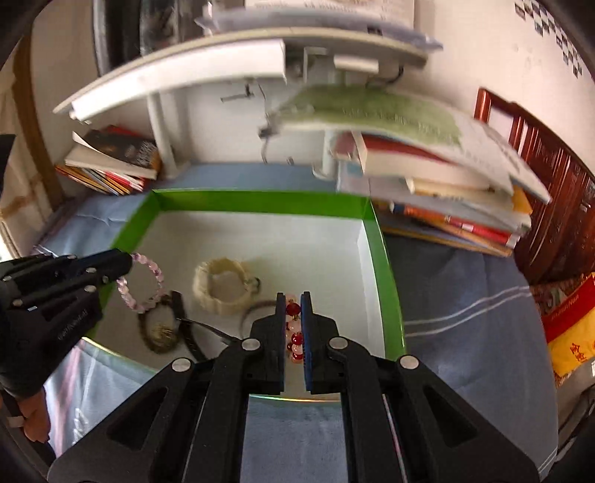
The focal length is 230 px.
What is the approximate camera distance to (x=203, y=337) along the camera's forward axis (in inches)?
7.79

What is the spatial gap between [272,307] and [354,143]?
21.9cm

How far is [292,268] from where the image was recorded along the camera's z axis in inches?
10.25

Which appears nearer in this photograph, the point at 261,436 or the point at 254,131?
the point at 261,436

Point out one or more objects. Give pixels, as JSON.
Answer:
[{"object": "red-and-pink bead bracelet", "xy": [294, 323]}]

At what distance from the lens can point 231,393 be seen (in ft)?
0.17

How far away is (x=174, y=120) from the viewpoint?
1.368 ft

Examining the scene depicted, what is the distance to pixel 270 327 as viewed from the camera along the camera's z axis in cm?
8.9

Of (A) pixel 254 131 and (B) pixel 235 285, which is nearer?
(B) pixel 235 285

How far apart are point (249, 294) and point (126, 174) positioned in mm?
368

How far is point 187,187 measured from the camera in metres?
0.41

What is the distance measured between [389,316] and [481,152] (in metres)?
0.19

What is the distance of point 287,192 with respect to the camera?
246 millimetres

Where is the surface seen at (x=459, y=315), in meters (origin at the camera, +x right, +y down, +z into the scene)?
(0.189, 0.084, 0.201)

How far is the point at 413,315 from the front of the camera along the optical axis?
0.699 feet

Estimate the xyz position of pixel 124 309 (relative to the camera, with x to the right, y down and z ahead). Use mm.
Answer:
(-192, 77, 198)

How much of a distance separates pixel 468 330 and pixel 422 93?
1.412 ft

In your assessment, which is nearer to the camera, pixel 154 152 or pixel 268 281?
pixel 268 281
